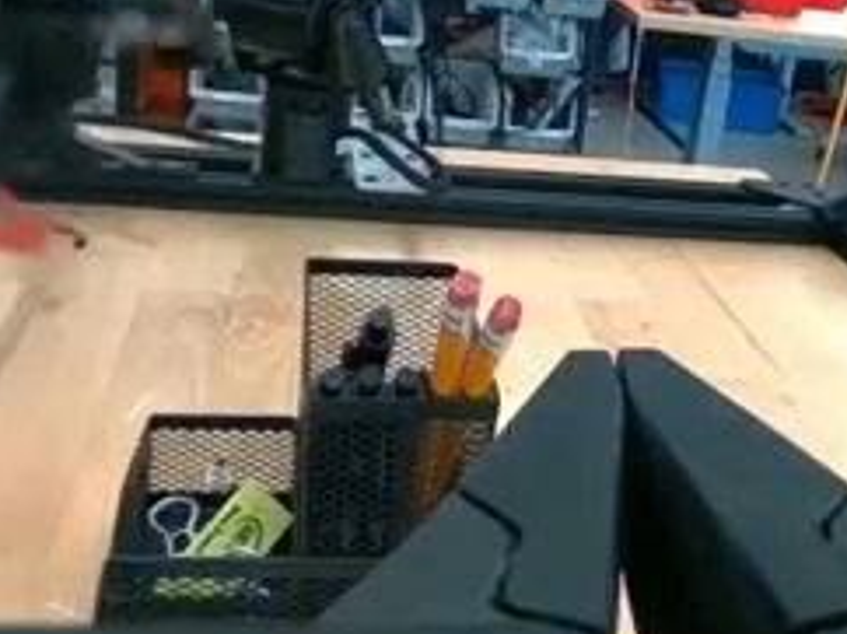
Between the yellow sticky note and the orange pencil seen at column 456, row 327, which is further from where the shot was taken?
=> The yellow sticky note
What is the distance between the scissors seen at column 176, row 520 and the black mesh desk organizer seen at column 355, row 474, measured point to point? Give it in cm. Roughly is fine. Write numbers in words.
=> Ten centimetres
